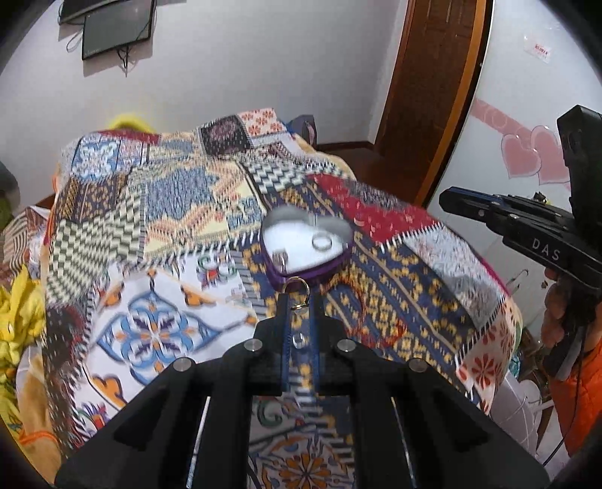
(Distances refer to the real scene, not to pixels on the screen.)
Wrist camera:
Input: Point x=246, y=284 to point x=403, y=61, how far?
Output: 218.1 centimeters
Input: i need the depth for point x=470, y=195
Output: 13.3 centimeters
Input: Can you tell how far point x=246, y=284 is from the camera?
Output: 22.7 centimeters
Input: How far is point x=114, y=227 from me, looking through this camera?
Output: 25.2 centimeters
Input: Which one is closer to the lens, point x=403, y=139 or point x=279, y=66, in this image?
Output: point x=279, y=66
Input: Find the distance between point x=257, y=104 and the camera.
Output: 130.1 centimeters
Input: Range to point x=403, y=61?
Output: 138.3 centimeters
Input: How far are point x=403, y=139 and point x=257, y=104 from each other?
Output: 124.8 centimeters
